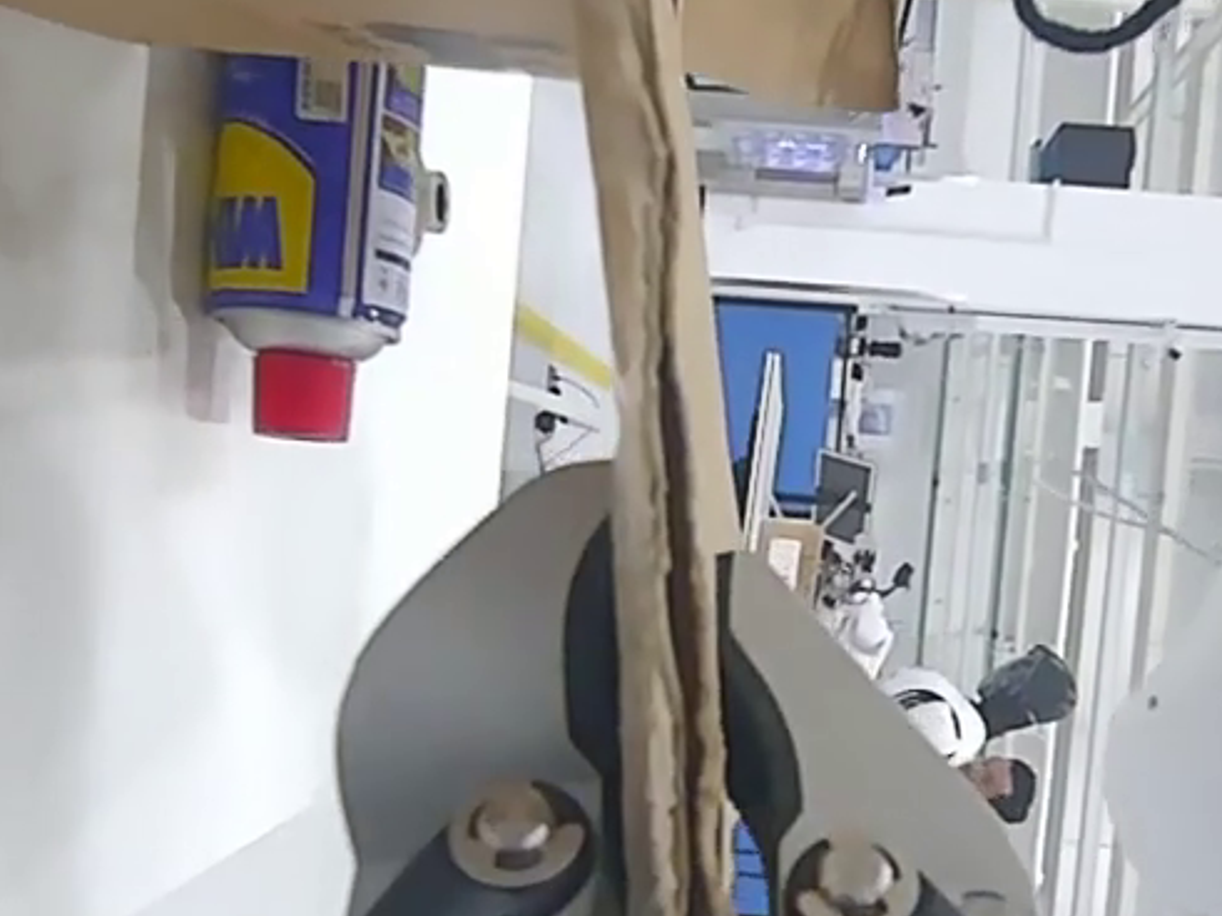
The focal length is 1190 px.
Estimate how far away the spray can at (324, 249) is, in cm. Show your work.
Actual size ~ 6.5 cm
Edge pixels: (206, 244), (410, 254)
Size in the image = sqrt((410 - 206)**2 + (254 - 244)**2) = 204 px
Depth = focal length * actual size / size in the image = 1190 * 6.5 / 204 = 37.9 cm
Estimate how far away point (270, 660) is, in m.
0.477
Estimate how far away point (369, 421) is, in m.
0.564
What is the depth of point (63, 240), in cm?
31.8
